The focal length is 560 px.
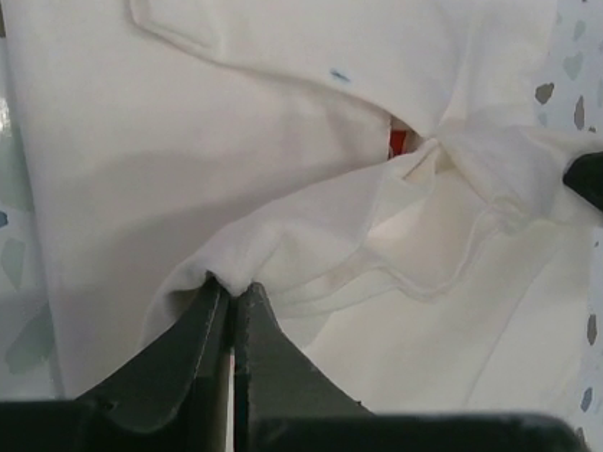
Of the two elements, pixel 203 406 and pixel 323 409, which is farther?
pixel 203 406

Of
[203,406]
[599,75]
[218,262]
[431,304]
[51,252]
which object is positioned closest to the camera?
[203,406]

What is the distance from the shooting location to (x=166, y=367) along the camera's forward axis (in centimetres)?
8.8

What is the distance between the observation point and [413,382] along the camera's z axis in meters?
0.248

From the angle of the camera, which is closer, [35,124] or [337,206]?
[35,124]

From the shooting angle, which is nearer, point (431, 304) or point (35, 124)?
point (35, 124)

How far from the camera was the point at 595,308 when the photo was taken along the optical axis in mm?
374

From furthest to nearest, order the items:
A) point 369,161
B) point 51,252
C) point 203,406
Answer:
point 369,161 > point 51,252 > point 203,406

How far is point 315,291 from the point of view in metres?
0.193

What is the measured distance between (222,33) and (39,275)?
0.320ft

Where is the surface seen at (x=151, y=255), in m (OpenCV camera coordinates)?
(-0.049, 0.010, 0.183)

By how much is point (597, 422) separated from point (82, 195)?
1.216 feet

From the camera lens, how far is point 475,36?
254 millimetres

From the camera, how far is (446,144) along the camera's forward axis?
23.3 centimetres

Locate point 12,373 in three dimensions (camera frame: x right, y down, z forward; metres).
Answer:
(-0.086, 0.044, 0.163)

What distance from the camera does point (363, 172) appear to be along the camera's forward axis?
0.202 metres

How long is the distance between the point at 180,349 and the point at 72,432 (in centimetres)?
6.4

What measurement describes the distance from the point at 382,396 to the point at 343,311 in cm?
4.6

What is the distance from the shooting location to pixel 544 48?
282 millimetres

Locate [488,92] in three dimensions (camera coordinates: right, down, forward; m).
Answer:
(0.088, -0.063, 0.266)

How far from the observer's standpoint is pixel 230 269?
0.140m

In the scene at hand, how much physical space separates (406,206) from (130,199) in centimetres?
10.8

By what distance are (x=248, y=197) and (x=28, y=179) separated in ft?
0.241
